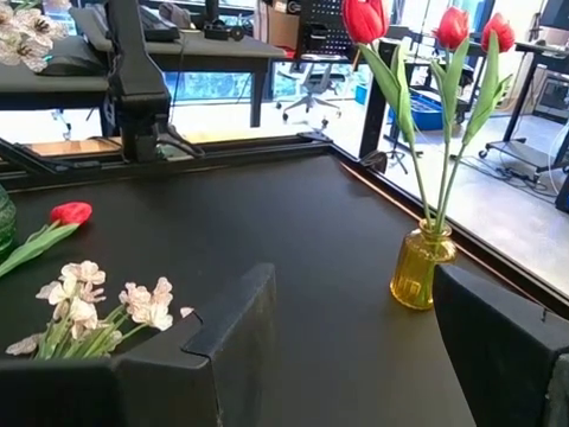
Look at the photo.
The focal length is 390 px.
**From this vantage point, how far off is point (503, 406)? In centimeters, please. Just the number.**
6.9

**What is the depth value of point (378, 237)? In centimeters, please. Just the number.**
55.2

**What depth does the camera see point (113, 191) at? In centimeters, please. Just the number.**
61.0

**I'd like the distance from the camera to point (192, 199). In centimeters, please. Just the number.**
60.6

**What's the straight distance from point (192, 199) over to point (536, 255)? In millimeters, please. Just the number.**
2142

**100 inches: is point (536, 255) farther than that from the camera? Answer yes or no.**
no

